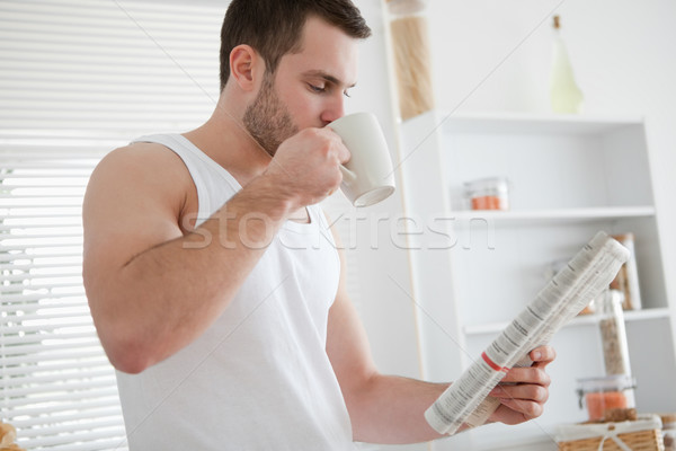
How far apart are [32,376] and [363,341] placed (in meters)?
1.14

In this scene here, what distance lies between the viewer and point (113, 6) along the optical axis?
194cm

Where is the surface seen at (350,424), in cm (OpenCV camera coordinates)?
(2, 31, 100)

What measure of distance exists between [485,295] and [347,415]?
4.52 feet

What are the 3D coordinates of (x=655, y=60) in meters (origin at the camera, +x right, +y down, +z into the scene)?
(1.33, -0.69, 2.72)

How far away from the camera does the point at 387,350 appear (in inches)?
82.1

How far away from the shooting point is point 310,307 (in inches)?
37.1

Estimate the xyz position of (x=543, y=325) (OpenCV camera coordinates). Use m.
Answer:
(0.22, 0.10, 0.68)

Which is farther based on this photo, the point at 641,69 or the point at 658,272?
the point at 641,69

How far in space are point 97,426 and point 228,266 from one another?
1336mm

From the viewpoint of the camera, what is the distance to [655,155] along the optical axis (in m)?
2.56

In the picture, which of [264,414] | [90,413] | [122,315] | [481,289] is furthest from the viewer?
[481,289]

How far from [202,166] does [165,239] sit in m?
0.19

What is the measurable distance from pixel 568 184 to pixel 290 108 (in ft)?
5.84

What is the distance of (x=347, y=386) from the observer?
1091mm

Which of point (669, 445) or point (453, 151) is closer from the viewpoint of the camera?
point (669, 445)

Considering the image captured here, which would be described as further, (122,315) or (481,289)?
(481,289)

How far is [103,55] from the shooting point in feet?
6.34

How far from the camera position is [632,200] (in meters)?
2.42

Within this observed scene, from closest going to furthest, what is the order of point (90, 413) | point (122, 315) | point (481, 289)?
point (122, 315), point (90, 413), point (481, 289)

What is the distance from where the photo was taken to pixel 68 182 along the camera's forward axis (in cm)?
187

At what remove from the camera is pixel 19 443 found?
1.71 m

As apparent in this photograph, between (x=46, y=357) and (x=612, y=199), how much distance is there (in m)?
2.05
